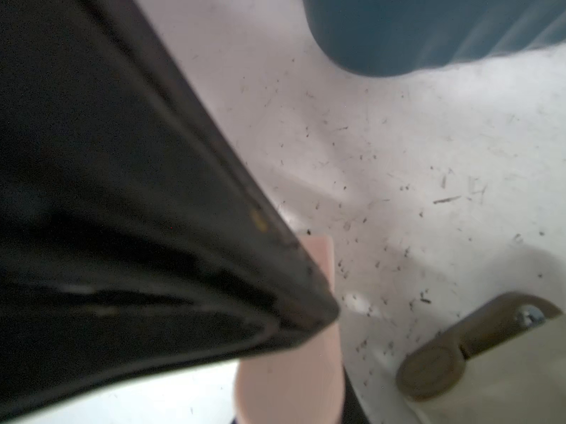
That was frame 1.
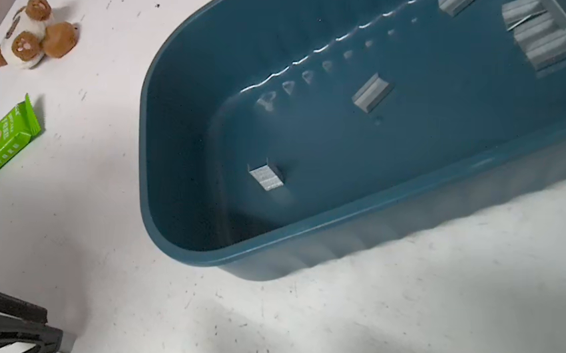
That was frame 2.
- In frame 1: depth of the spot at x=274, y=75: 5 in
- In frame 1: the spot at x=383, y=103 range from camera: 4 in
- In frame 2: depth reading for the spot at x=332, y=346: 9 in
